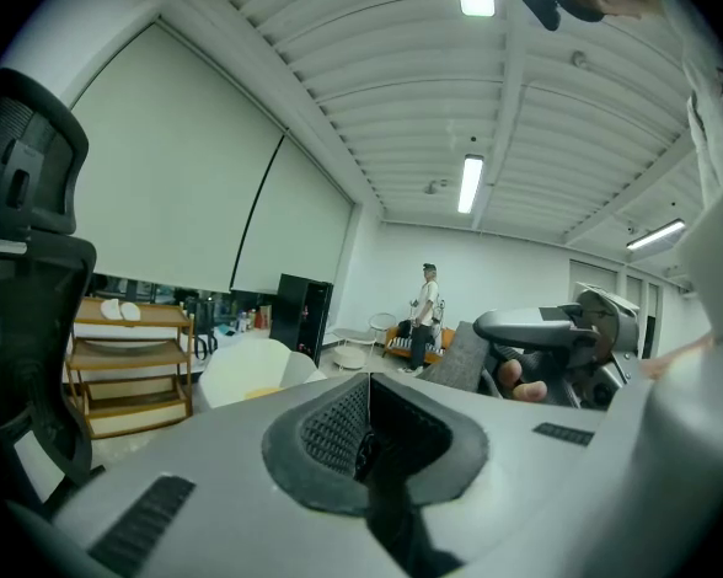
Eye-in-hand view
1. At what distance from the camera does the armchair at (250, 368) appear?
1.20 m
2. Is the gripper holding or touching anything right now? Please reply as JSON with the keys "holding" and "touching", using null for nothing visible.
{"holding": null, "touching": null}
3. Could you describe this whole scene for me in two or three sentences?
This is a wide, fisheye view of a bright white room with a ribbed ceiling, strip lights and large pale blinds over the windows. A wooden shelf unit and a black office chair are on the left, and a person in a cap stands near an orange seat at the back. Grey gripper parts fill the foreground, and a hand is visible beside a grey device on the right.
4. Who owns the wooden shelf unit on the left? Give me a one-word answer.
Unknown
